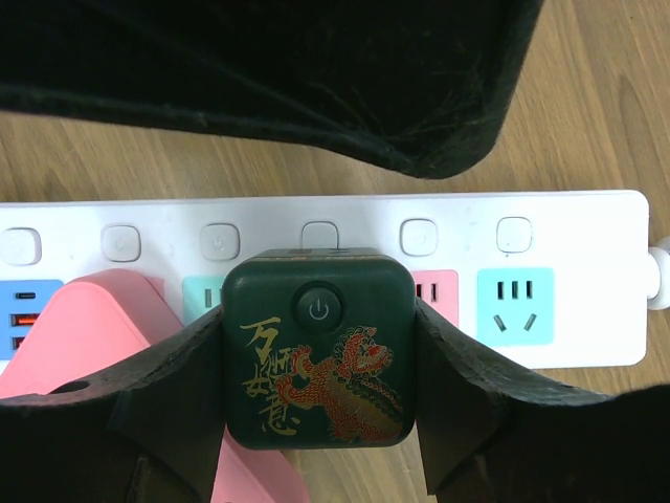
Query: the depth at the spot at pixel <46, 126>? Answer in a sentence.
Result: The distance from the camera to the spot at pixel <46, 126> is 195mm.
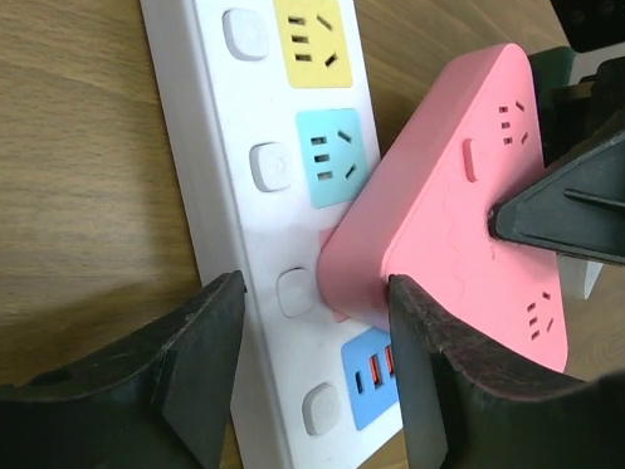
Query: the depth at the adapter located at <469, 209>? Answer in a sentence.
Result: The distance from the camera to the adapter located at <469, 209> is 182mm.
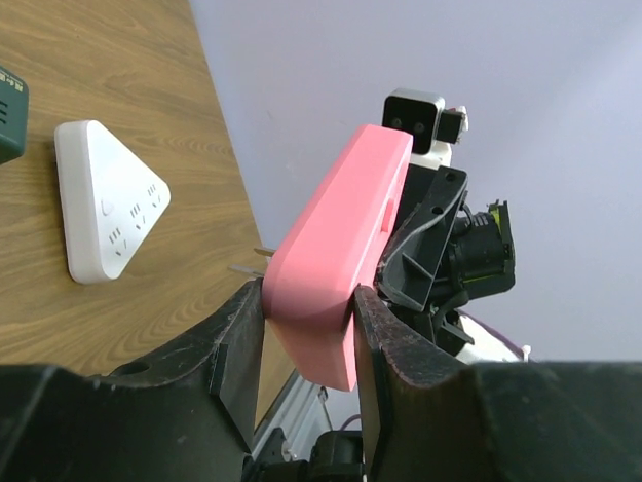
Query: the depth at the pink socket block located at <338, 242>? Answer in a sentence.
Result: The distance from the camera to the pink socket block located at <338, 242> is 145mm.
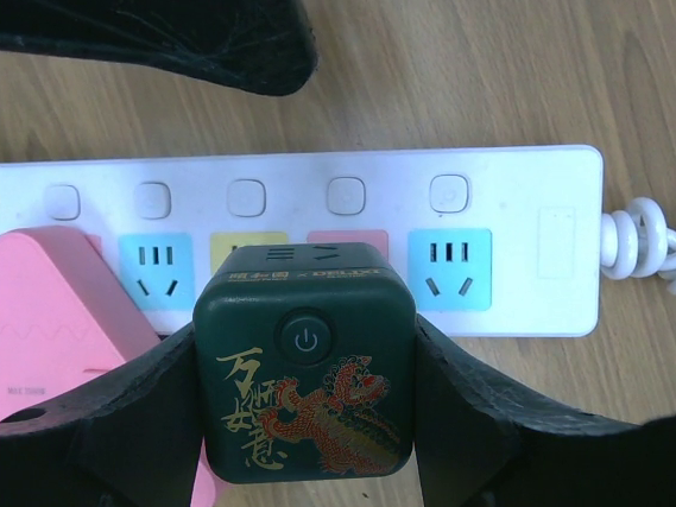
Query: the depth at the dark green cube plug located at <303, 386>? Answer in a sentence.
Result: The distance from the camera to the dark green cube plug located at <303, 386> is 117mm.
